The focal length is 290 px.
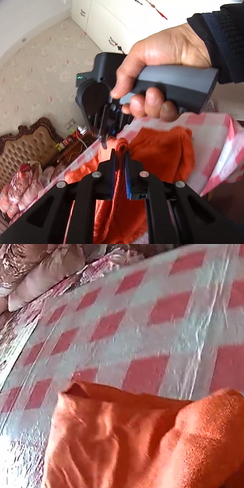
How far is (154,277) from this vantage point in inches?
17.89

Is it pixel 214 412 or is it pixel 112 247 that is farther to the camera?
pixel 112 247

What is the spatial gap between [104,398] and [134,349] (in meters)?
0.129

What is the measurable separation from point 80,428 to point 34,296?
1390mm

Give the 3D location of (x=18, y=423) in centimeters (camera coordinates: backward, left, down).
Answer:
(-45.8, 17.5, 8.7)

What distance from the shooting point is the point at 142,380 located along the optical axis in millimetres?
311

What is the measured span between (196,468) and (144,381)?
7.75 inches

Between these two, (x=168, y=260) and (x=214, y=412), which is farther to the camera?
(x=168, y=260)

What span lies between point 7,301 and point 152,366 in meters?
1.704

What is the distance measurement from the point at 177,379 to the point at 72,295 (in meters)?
0.461

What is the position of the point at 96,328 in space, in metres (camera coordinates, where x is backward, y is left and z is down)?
(-0.465, 0.042, -0.061)

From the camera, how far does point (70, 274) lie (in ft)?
4.287

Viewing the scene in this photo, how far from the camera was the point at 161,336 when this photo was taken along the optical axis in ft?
1.113

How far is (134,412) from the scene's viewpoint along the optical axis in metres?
0.210

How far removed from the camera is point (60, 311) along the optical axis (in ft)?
2.124

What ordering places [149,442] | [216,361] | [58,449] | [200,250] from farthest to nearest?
[200,250], [216,361], [58,449], [149,442]

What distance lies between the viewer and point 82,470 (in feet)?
0.680

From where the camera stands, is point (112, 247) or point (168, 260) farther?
point (112, 247)

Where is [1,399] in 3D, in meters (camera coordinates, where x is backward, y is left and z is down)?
(-0.587, 0.261, 0.059)

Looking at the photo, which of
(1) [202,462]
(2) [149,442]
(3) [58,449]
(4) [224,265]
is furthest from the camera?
(4) [224,265]

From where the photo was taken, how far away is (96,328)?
1.510 feet

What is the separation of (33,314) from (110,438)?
1.232 m

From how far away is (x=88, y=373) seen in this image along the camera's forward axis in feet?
1.294
